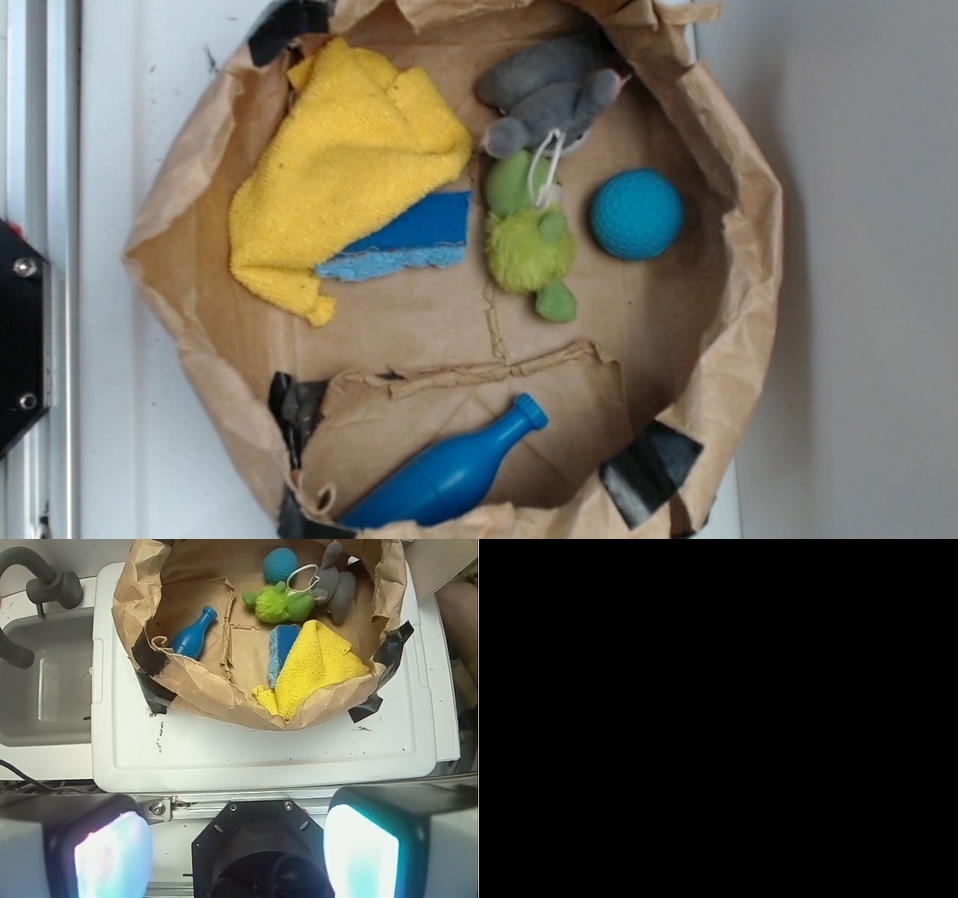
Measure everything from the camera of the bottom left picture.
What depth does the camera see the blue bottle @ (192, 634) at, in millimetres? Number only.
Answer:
271
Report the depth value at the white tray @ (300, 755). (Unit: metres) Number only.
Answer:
0.280
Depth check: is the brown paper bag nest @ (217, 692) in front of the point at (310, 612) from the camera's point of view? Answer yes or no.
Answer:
yes
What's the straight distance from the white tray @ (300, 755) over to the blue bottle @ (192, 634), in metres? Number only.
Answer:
0.182
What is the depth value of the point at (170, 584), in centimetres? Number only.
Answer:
30.0
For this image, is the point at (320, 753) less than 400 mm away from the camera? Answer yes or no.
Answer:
yes
